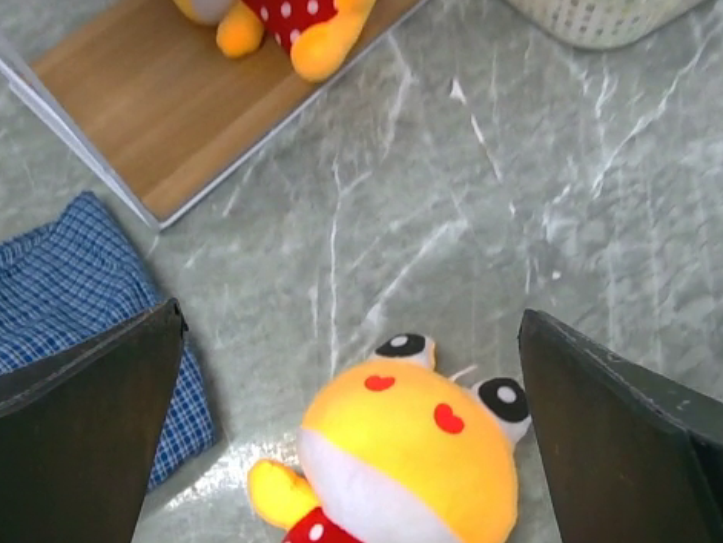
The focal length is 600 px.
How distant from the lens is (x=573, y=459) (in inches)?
4.31

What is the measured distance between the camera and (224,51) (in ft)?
1.46

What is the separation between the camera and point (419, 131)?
0.44m

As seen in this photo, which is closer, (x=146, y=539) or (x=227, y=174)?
(x=146, y=539)

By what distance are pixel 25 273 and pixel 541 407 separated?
359mm

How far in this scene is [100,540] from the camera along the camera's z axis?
10.9 cm

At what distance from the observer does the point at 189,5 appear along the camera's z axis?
44.3cm

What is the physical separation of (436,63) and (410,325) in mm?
214

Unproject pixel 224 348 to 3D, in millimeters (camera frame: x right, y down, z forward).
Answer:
(-87, 49, 388)

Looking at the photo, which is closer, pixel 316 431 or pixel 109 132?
pixel 316 431

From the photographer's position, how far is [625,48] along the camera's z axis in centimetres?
45.8

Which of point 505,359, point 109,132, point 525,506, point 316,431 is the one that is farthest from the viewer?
point 109,132

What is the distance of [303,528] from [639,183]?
0.31 meters

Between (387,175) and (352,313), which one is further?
(387,175)

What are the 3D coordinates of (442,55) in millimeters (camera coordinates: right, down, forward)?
(64, -170, 466)

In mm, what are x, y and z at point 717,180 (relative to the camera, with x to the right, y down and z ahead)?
(250, -64, 411)

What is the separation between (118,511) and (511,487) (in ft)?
0.70

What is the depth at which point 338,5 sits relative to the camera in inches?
16.07

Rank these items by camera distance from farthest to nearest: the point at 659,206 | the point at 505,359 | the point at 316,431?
the point at 659,206 > the point at 505,359 > the point at 316,431

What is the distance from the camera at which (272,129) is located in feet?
1.46

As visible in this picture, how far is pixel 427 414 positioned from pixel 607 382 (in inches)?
7.65

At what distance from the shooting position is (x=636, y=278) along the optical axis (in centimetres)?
38.8

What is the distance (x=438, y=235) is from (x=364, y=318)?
0.08 meters
